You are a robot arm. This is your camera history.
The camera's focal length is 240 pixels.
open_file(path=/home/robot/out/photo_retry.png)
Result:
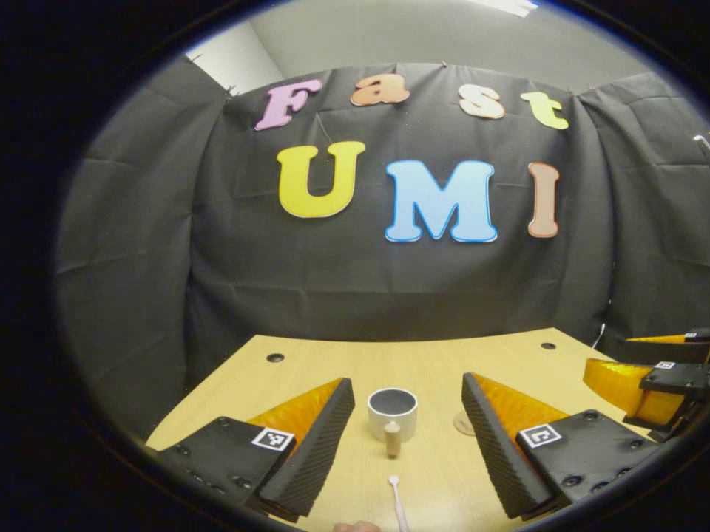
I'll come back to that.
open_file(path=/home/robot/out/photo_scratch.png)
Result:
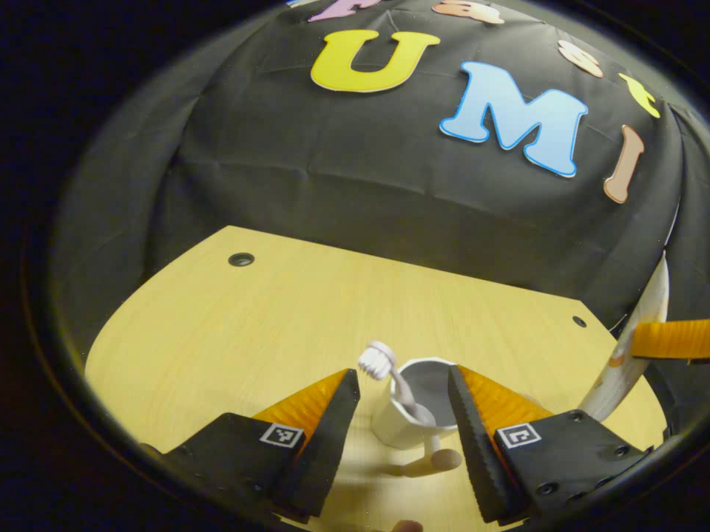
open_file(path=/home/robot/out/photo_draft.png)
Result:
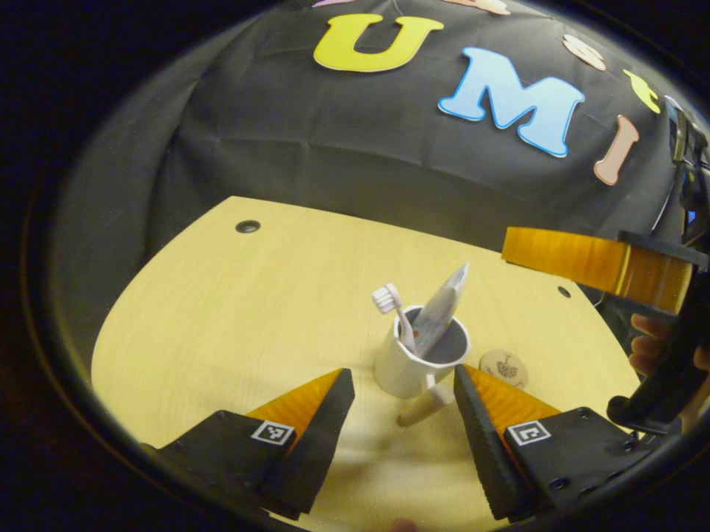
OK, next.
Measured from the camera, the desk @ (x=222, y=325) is 31.5 cm away.
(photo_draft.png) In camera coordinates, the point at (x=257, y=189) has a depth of 72.1 cm.
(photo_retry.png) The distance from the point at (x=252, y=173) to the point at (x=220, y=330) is 75.1 cm.
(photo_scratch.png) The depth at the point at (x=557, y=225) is 48.7 cm.
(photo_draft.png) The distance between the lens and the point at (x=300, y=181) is 67.8 cm.
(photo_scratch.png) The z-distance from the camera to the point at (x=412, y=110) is 47.9 cm.
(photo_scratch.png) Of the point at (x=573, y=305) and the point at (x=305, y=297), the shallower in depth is the point at (x=305, y=297).
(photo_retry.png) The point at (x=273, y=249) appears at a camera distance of 81.5 cm.
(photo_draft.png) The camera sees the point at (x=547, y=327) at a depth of 40.0 cm.
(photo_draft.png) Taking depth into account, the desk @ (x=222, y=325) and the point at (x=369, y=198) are 53.8 cm apart.
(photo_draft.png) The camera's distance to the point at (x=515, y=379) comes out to 28.0 cm.
